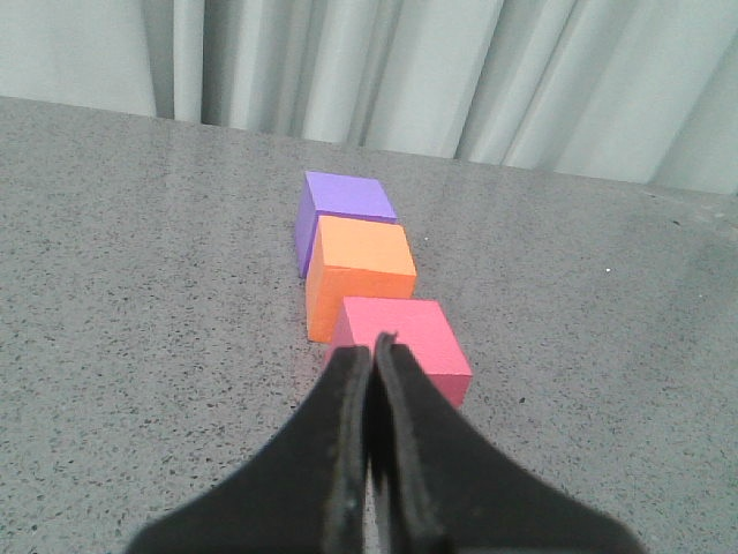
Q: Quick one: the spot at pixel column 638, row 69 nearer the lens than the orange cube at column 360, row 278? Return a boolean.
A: False
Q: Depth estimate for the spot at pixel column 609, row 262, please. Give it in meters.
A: Approx. 0.565 meters
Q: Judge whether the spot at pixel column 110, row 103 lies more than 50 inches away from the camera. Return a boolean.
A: False
